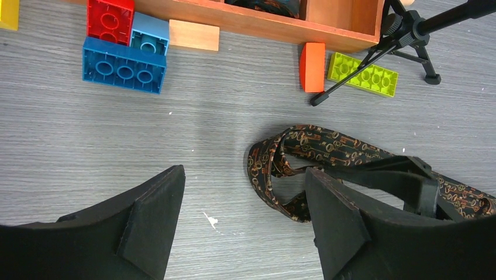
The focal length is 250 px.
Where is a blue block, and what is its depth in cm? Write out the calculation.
Location: (123, 66)
Edge pixels: (117, 86), (127, 47)
Size in pixels = sqrt((127 - 117)^2 + (86 - 47)^2) = 40 px
Physical size: about 3.5 cm
Depth = focal length * physical size / size in pixels = 250 * 3.5 / 40 = 21.9 cm
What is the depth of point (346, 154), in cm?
30.7
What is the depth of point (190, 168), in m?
0.27
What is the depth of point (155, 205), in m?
0.10
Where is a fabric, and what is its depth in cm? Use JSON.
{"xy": [317, 144], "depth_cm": 29.7}
